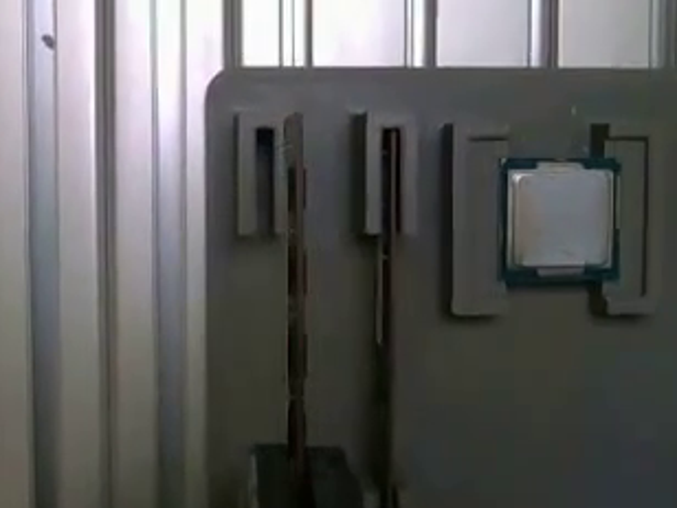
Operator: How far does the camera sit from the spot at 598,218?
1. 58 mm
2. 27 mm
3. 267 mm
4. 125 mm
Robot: 3
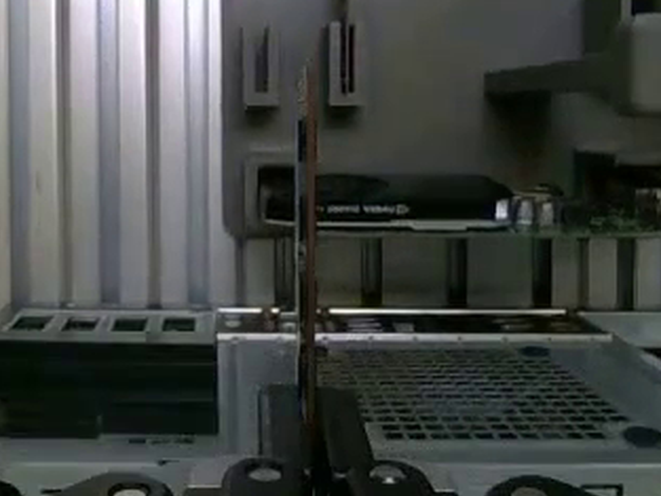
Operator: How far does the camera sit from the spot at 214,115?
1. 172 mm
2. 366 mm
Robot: 2
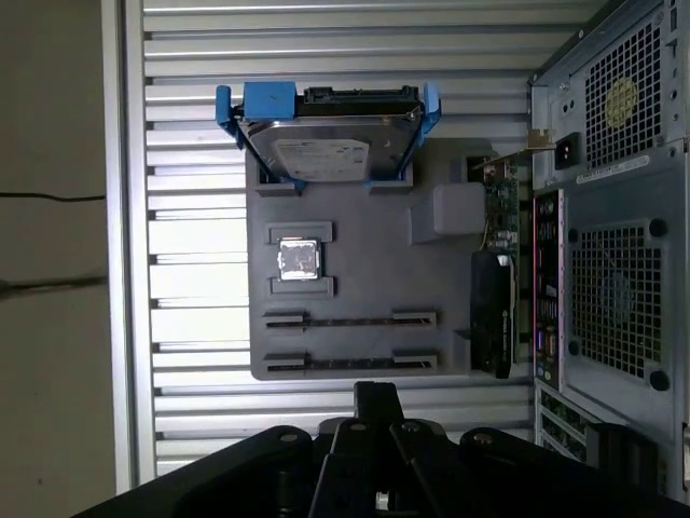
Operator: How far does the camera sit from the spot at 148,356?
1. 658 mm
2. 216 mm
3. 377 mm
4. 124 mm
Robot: 3
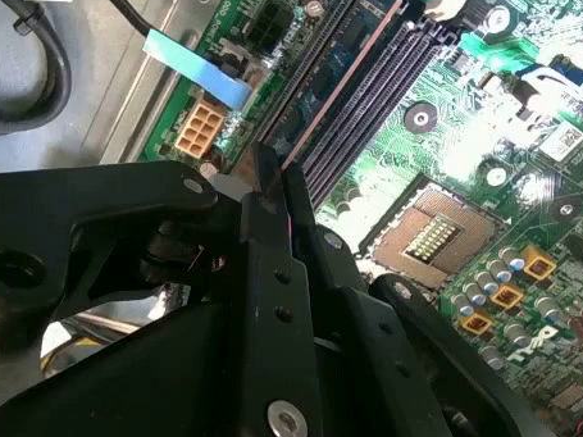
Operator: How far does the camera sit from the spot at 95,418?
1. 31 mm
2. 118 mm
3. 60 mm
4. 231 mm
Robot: 3
